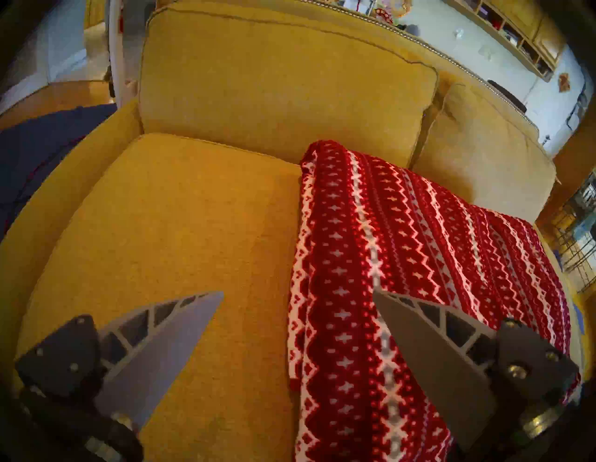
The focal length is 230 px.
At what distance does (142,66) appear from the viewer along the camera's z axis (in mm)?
395

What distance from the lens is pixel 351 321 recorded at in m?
0.172

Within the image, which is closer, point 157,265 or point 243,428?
point 243,428

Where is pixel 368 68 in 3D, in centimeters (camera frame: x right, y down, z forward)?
(13.9, -31.7, 40.5)

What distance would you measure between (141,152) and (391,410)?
1.484 ft

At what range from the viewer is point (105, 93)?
5.112 feet

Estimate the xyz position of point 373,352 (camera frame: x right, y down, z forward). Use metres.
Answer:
(0.060, 0.096, 0.168)

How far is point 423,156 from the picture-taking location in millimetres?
542

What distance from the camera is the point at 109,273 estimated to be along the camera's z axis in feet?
0.684

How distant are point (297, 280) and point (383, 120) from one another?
0.395m

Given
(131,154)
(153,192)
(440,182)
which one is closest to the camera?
(153,192)

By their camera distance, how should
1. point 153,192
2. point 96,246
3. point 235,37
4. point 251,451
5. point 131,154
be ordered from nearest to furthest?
1. point 251,451
2. point 96,246
3. point 153,192
4. point 131,154
5. point 235,37

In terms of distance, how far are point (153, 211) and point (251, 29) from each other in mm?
374

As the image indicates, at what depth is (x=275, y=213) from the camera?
0.311 metres

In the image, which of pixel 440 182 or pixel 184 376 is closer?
pixel 184 376

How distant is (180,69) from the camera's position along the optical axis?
384 mm

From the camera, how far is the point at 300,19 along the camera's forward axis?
1.266 feet

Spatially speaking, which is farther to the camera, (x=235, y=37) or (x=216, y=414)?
(x=235, y=37)

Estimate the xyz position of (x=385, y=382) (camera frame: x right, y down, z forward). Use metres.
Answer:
(0.067, 0.116, 0.157)

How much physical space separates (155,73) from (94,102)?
1.979m

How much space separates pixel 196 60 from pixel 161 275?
401 millimetres

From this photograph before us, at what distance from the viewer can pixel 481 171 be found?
52.5cm

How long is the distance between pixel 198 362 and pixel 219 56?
48.1 centimetres
